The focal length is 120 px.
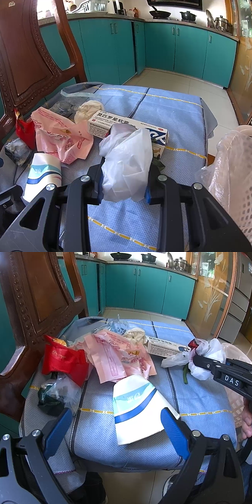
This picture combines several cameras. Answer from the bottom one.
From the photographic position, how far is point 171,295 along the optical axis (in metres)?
1.306

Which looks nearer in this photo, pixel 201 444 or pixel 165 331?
pixel 201 444

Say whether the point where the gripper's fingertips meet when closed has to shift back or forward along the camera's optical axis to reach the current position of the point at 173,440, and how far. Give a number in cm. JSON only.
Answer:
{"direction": "back", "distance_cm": 4.7}

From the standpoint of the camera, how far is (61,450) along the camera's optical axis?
0.126 m

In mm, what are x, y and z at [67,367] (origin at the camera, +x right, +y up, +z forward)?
(-82, 15, 152)

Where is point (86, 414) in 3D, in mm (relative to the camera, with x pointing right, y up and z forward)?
(-61, -57, 173)

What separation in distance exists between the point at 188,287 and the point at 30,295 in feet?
6.129

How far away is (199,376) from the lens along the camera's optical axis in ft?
0.572

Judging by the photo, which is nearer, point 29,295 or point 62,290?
point 29,295

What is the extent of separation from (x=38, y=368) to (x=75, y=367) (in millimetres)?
77

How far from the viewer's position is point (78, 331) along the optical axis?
12.54 inches

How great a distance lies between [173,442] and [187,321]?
6.410 ft

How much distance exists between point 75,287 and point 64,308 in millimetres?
129

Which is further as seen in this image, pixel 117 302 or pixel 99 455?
pixel 117 302

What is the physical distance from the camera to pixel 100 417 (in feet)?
0.565

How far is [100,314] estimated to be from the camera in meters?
1.341

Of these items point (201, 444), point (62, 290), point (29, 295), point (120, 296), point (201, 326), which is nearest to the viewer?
point (201, 444)

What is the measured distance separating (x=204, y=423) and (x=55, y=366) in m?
0.264

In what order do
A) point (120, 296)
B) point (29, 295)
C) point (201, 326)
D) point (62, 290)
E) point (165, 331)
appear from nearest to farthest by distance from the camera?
point (29, 295), point (62, 290), point (165, 331), point (201, 326), point (120, 296)

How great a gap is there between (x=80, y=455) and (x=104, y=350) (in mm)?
166

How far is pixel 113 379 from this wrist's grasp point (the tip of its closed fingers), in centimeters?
6.5

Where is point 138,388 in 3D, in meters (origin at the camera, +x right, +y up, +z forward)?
(0.018, -0.014, 0.162)

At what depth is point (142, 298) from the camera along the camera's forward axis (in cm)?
141.8

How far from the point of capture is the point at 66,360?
150 millimetres

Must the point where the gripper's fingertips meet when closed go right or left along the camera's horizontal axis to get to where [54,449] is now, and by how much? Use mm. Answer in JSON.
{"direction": "left", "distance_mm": 39}

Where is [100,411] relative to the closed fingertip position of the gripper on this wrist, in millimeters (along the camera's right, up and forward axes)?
(-27, -19, 48)

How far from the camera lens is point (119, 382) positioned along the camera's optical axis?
164 millimetres
